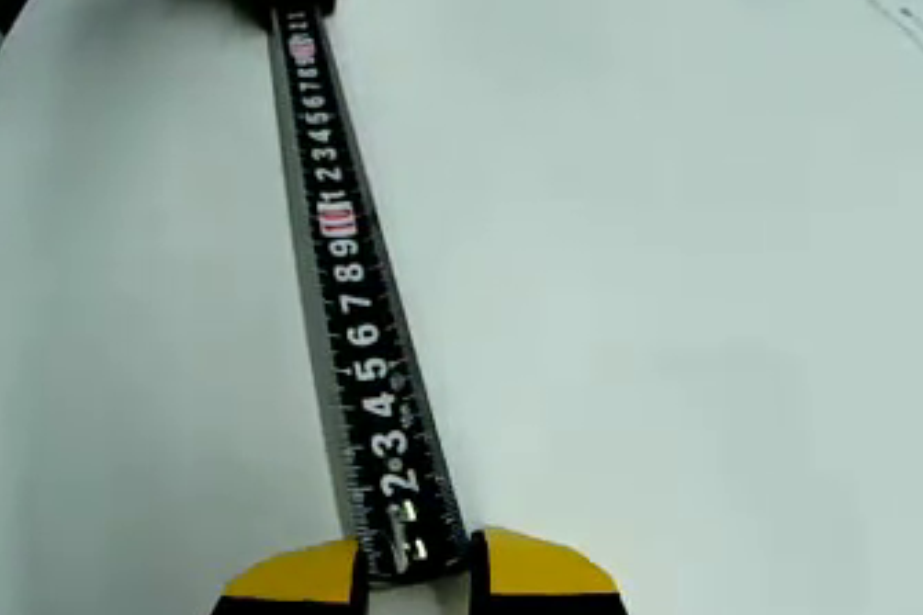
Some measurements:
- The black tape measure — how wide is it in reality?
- 24 mm.
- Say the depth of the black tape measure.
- 131 mm.
